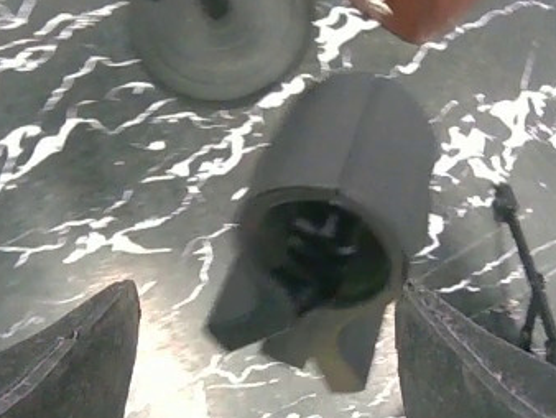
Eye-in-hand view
[request] Please give distance of pixel x=188, y=408 from pixel x=157, y=35. Give it in centimeters. A rough figure will do.
[reply] The distance is about 23 centimetres.
[request] Camera distance of pixel x=148, y=407 in centimeters? A rough figure will do.
[reply] 40 centimetres from the camera.
[request] What is the distance between pixel x=517, y=111 and pixel x=148, y=407, measured point to point in centimeters? A rough figure will do.
[reply] Estimated: 29 centimetres.
[request] What's the depth to pixel x=482, y=125 in centimeters? A rough figure will do.
[reply] Depth: 40 centimetres.
[request] Not the pixel distance, the real one: how far is pixel x=548, y=27 from pixel x=329, y=397 in centimeters? A rough figure will do.
[reply] About 27 centimetres apart.
[request] How far is pixel x=548, y=27 from me, looking through this camera in centimeters? A rough figure will do.
[reply] The camera is 40 centimetres from pixel x=548, y=27.
[request] How far away from the viewer does pixel x=157, y=35 sit in centimeters? A rough figure will do.
[reply] Roughly 39 centimetres from the viewpoint.
